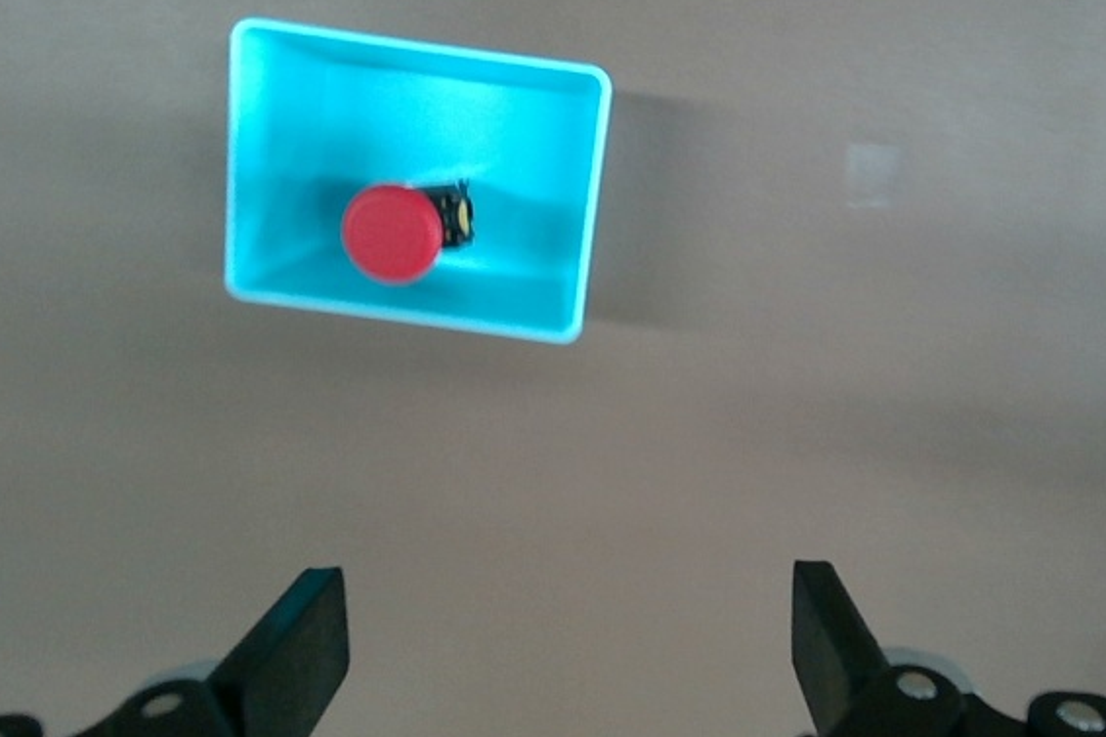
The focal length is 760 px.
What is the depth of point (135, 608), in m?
0.414
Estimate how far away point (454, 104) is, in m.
0.354
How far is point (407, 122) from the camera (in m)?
0.356
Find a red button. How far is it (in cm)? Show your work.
Location: (391, 223)
Endpoints: (342, 233), (442, 233)
Size in pixels = 442 - 342 = 100 px
Actual size ≈ 3.8 cm
Depth = focal length · actual size / size in pixels = 760 · 3.8 / 100 = 28.9 cm
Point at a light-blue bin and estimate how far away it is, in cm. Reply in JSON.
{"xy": [339, 112], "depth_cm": 35.4}
